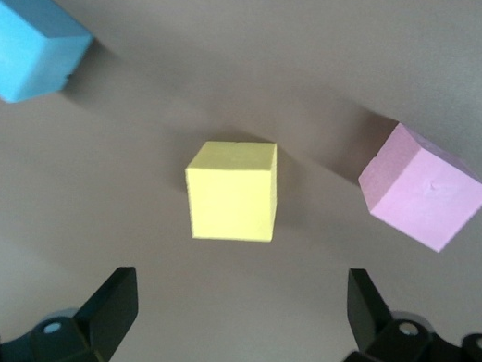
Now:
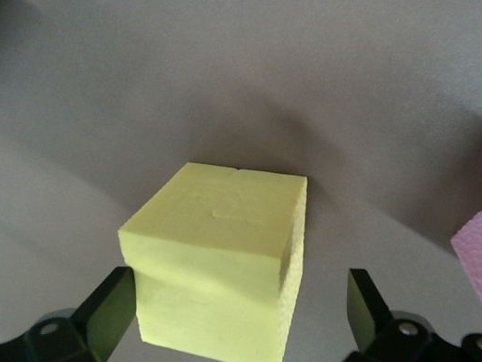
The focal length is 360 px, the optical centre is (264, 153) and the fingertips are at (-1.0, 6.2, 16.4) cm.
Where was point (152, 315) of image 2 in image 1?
[202, 215]
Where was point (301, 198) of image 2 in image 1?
[272, 154]
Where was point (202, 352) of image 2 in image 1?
[229, 235]
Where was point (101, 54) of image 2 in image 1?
[156, 80]
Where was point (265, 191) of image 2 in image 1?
[255, 149]
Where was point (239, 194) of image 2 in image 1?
[242, 151]
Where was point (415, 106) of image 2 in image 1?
[331, 103]
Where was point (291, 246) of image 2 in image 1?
[273, 172]
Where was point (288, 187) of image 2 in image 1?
[267, 147]
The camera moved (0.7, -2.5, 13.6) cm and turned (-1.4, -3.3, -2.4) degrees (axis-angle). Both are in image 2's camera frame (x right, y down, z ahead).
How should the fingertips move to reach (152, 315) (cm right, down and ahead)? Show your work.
Match in image 1: (202, 215)
Lens distortion: small
With the camera's turn undone = (202, 215) rotated by (1.4, 3.3, 2.4) degrees = (221, 203)
Shift in y = 203 - 315 = -112 px
Pixels from centre = 203 - 153 = 50 px
Depth = (focal length * move down - pixels from centre * move ahead) / shift = (360 * (-2.5) - 50 * 13.6) / (-112) = (-900 - 680) / (-112) = -1580 / (-112) = 14.1 cm
Right of the camera = (x - centre x) * depth / focal length = (152 - 264) * 14.1 / 360 = -4.4 cm
Down from the camera = (y - centre y) * depth / focal length = (315 - 153) * 14.1 / 360 = 6.3 cm
From the fingertips = (right, down, depth) - fingertips = (-4.4, 6.3, 14.1) - (-1.0, 6.2, 16.4) = (-3.4, 0.1, -2.3) cm
Between the fingers? maybe
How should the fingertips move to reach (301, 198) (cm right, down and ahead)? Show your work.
Match in image 1: (272, 154)
Lens distortion: small
With the camera's turn undone = (272, 154) rotated by (1.4, 3.3, 2.4) degrees = (293, 146)
Shift in y = 146 - 198 = -52 px
Pixels from centre = 146 - 153 = -7 px
Depth = (focal length * move down - pixels from centre * move ahead) / shift = (360 * (-2.5) - (-7) * 13.6) / (-52) = (-900 - (-95.2)) / (-52) = -804.8 / (-52) = 15.5 cm
Right of the camera = (x - centre x) * depth / focal length = (301 - 264) * 15.5 / 360 = 1.6 cm
Down from the camera = (y - centre y) * depth / focal length = (198 - 153) * 15.5 / 360 = 1.9 cm
From the fingertips = (right, down, depth) - fingertips = (1.6, 1.9, 15.5) - (-1.0, 6.2, 16.4) = (2.6, -4.3, -0.9) cm
Between the fingers? no
